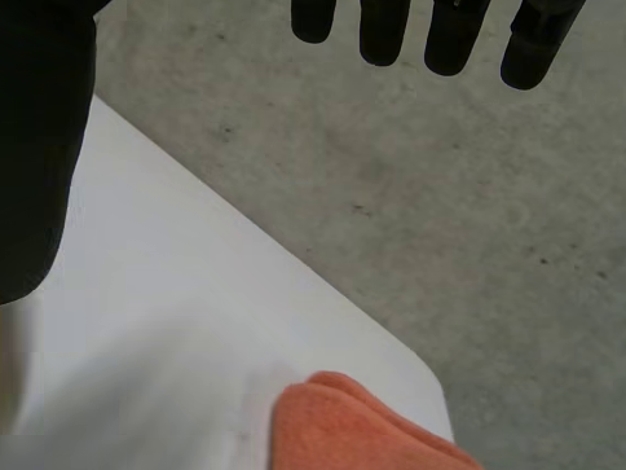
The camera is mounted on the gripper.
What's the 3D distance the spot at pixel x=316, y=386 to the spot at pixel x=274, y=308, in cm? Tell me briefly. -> Straight-line distance, the spot at pixel x=316, y=386 to the spot at pixel x=274, y=308: 16.7 centimeters.
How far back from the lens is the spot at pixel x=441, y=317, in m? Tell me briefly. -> From the lens, the spot at pixel x=441, y=317 is about 0.713 meters away.
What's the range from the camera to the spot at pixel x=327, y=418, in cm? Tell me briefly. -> The spot at pixel x=327, y=418 has a depth from the camera of 35.1 centimeters.
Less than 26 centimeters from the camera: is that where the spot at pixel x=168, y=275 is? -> No.
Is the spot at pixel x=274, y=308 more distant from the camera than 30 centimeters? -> Yes.
